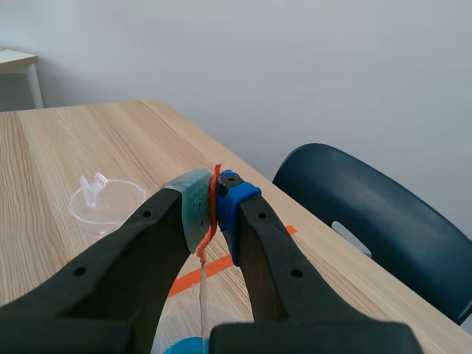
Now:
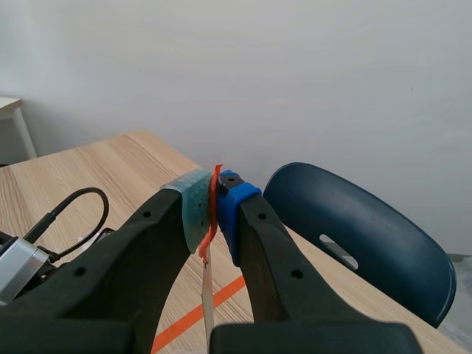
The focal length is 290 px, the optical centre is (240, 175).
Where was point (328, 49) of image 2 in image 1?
[359, 39]
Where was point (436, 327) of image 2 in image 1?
[459, 323]
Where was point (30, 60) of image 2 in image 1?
[52, 15]
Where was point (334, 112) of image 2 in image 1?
[355, 107]
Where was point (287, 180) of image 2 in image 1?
[305, 160]
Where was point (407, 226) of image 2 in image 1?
[432, 216]
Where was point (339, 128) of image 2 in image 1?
[358, 125]
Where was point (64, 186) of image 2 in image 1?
[71, 137]
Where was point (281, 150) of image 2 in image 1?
[295, 140]
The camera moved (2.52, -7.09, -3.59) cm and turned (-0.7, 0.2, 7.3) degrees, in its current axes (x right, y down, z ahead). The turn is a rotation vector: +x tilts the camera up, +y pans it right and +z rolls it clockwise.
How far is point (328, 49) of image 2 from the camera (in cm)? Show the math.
Same point in image 1: (359, 39)
Lens distortion: small
Corrected for the turn = (359, 39) rotated by (0.7, -0.2, -7.3) degrees = (340, 21)
Disparity in y = 21 - 49 = -28 px
Pixels from centre = 21 - 175 = -154 px
Depth = (focal length * move down - pixels from centre * move ahead) / disparity = (290 * (-7.09) - (-154) * (-3.59)) / (-28) = (-2056.1 - 552.86) / (-28) = -2608.96 / (-28) = 93.2 cm
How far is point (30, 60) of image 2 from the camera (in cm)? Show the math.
Same point in image 1: (52, 15)
Lens distortion: small
Corrected for the turn = (52, 15) rotated by (0.7, -0.2, -7.3) degrees = (30, 36)
Disparity in y = 36 - 60 = -24 px
Pixels from centre = 36 - 175 = -139 px
Depth = (focal length * move down - pixels from centre * move ahead) / disparity = (290 * (-7.09) - (-139) * (-3.59)) / (-24) = (-2056.1 - 499.01) / (-24) = -2555.11 / (-24) = 106.5 cm
